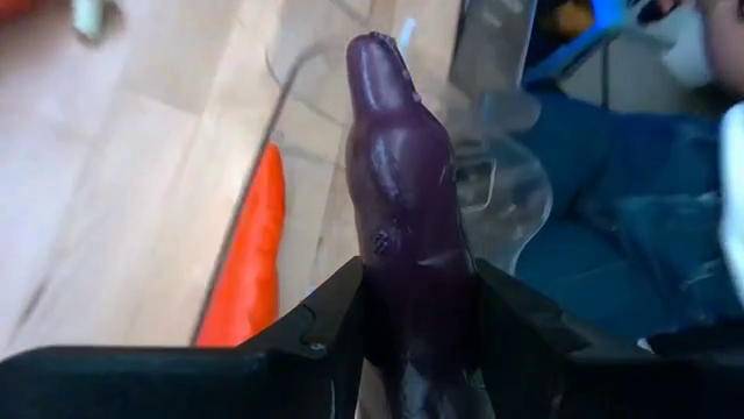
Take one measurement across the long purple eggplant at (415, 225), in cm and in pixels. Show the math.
Physical size ≈ 2.4 cm
Opposite edges: (358, 232), (459, 221)
Size in pixels = sqrt((459 - 358)^2 + (232 - 221)^2) = 102 px
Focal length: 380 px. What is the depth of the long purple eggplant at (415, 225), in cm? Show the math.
Distance from the camera = focal length * physical size / size in pixels = 380 * 2.4 / 102 = 8.9 cm
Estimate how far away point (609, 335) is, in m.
0.06
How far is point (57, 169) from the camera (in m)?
0.20
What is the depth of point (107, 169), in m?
0.21
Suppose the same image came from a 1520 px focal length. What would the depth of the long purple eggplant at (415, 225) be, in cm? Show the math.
Distance from the camera = focal length * physical size / size in pixels = 1520 * 2.4 / 102 = 35.8 cm
